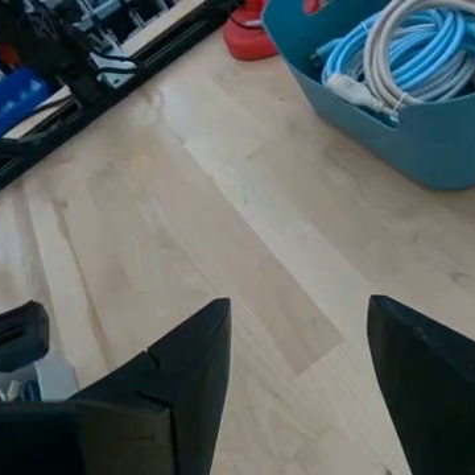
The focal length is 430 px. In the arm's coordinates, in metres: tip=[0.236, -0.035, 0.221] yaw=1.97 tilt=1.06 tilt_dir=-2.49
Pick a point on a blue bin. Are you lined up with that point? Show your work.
Blue bin: at (453, 79)
Going straight down, the gripper lands at: (415, 462)
Gap right in the image: about 0.104 m
Gap up in the image: about 0.295 m
Image right, in the arm's axes = (cos(yaw), sin(yaw)) = (cos(1.97), sin(1.97)) = (-0.389, 0.921)
Image up, in the arm's axes = (-sin(yaw), cos(yaw)) = (-0.921, -0.389)
Move = gap right * image right + gap up * image up = 0.104 * (-0.389, 0.921) + 0.295 * (-0.921, -0.389) = (-0.312, -0.019) m
Goal = tip + move = (0.236, -0.035) + (-0.312, -0.019) = (-0.076, -0.054) m
Distance to move = sqrt((-0.312)^2 + (-0.019)^2) = 0.313 m
Lined up (within 0.02 m)? 0.313 >= 0.02, so no
